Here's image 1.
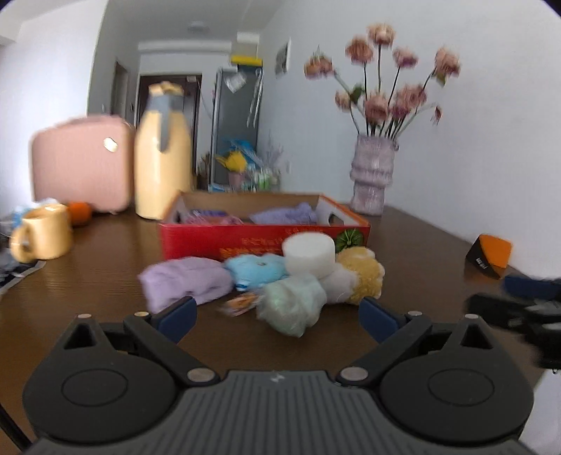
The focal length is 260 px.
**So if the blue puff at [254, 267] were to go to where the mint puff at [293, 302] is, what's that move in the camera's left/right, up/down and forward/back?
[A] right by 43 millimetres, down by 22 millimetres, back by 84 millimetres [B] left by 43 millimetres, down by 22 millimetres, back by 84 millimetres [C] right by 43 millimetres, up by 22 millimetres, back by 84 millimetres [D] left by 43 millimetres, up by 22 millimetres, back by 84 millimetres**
A

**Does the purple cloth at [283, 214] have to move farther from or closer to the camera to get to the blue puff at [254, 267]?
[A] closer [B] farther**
A

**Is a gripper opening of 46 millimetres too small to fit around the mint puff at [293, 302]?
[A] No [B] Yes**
B

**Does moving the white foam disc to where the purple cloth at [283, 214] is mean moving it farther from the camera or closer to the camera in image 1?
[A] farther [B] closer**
A

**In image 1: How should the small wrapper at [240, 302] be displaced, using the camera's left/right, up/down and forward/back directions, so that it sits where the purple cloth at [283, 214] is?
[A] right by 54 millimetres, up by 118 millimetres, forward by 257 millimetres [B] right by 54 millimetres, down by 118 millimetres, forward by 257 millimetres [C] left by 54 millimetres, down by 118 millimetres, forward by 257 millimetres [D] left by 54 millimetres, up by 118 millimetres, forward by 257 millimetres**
A

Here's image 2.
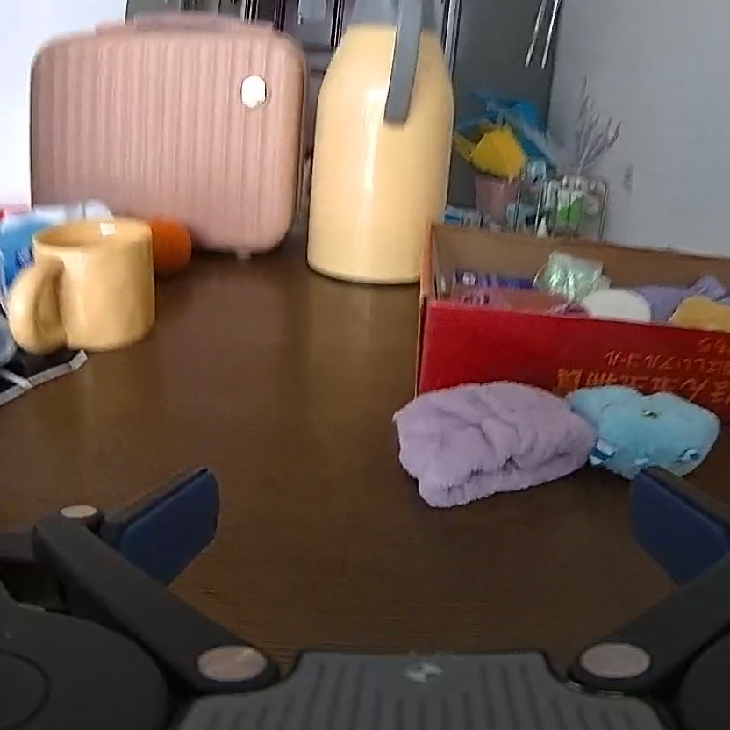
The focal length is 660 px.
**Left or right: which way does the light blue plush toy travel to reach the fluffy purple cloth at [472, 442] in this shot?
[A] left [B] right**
A

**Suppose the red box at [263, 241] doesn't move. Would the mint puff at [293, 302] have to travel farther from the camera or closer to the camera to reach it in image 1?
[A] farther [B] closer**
A

